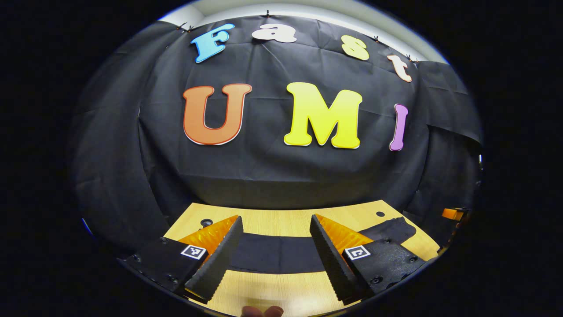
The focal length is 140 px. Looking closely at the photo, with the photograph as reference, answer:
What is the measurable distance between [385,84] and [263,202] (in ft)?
3.29

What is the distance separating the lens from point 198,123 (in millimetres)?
524

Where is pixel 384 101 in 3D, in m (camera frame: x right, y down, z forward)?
(0.568, -0.370, 0.552)

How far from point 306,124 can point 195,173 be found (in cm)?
55.5

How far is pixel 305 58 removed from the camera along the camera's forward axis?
481mm

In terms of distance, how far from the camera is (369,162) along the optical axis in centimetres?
62.7

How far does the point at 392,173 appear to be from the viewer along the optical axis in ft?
2.21

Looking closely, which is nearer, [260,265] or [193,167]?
[260,265]

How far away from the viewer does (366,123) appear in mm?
575

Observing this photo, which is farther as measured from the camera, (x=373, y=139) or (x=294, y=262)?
(x=373, y=139)

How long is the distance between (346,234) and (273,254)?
38.9cm

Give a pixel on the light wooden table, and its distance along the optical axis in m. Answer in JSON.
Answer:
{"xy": [281, 220], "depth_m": 0.574}

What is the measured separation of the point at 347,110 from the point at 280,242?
0.67 meters

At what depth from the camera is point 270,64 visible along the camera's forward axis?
1.613ft

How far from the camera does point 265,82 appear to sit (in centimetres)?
51.2

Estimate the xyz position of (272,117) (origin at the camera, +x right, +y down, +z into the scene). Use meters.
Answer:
(-0.033, -0.201, 0.544)

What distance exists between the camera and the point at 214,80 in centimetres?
49.4
